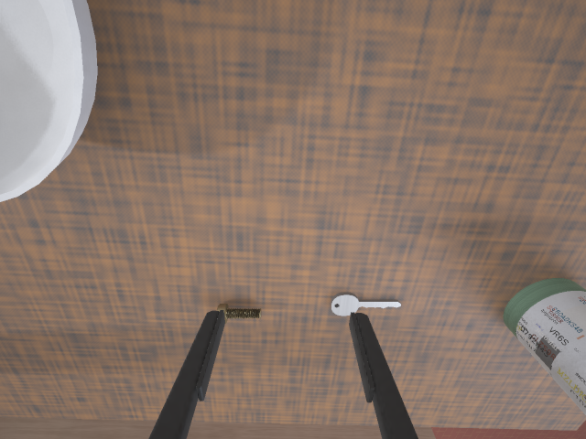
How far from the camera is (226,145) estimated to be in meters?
0.17

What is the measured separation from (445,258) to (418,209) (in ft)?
0.16

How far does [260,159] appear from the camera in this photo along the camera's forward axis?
17.2cm

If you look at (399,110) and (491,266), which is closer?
(399,110)

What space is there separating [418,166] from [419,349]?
17.1cm

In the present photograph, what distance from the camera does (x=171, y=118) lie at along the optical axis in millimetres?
161

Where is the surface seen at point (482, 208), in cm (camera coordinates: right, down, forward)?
(12.8, -0.8, 18.8)

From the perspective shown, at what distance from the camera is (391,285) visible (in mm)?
217

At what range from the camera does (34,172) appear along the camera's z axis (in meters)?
0.13

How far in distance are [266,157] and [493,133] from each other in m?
0.14

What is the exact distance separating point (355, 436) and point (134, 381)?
1.739 feet

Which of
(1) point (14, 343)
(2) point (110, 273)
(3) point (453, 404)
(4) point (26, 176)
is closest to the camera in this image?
(4) point (26, 176)

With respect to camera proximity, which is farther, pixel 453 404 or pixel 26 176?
pixel 453 404

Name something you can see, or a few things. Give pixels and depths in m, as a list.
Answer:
- key (352, 304): 0.220 m
- bolt (239, 312): 0.215 m

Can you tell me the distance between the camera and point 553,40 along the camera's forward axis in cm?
14.6

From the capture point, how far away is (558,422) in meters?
0.30

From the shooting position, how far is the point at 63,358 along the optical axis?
249 mm

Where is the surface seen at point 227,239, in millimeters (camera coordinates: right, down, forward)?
(-46, 14, 197)
